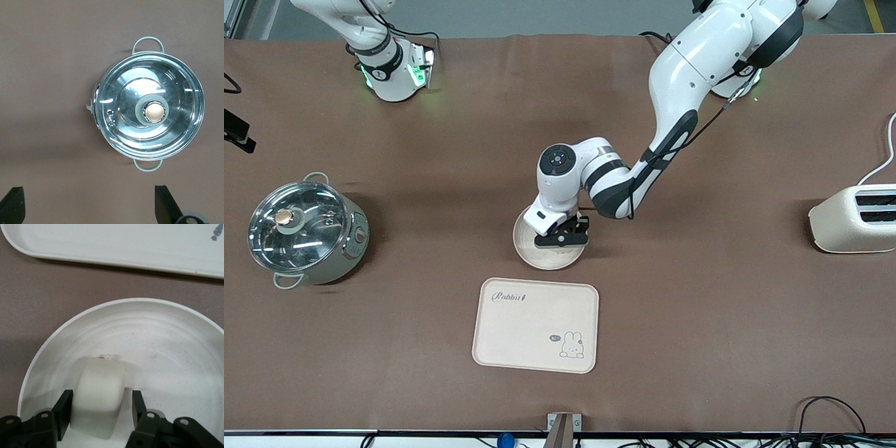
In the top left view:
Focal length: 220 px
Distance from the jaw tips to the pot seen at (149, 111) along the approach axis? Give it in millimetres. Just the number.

278

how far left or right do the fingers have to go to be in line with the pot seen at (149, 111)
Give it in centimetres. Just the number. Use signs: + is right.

10.3

